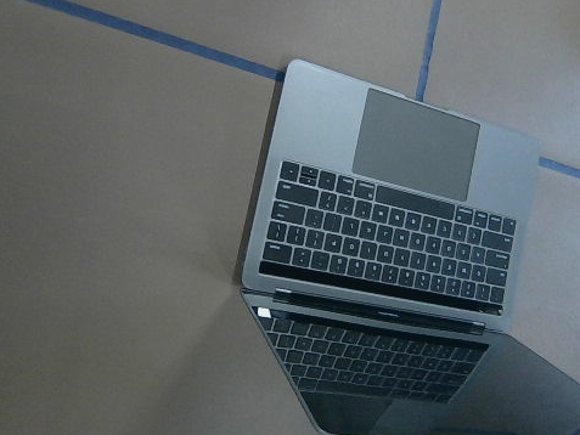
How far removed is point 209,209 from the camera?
1.620ft

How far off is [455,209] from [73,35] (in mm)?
391

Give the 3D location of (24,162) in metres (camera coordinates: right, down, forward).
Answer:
(-0.206, -0.043, 0.440)

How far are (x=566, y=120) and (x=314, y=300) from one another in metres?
0.369

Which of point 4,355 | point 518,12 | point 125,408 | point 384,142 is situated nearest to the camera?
point 4,355

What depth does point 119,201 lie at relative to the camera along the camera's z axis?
0.466 m

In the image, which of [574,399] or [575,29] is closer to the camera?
[574,399]

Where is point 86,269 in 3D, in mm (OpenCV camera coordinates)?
(-163, 42, 458)

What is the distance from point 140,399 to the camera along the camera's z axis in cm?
47.5

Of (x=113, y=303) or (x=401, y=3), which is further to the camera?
(x=401, y=3)

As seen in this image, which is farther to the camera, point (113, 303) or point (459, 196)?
point (459, 196)

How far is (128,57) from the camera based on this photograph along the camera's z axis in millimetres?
466

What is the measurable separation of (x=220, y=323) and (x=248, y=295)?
0.035 m

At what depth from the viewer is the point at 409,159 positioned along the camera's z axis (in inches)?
21.94

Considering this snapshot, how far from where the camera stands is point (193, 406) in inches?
19.35

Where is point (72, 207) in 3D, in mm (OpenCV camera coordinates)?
(-174, -8, 453)

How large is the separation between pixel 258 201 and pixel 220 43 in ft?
0.469

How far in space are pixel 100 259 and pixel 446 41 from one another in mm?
402

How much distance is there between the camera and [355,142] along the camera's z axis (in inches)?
21.09

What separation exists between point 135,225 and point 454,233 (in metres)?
0.315

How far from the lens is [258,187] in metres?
0.509

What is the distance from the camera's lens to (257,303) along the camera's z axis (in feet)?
1.586

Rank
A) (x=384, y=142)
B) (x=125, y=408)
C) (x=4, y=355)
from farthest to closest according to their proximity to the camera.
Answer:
(x=384, y=142), (x=125, y=408), (x=4, y=355)
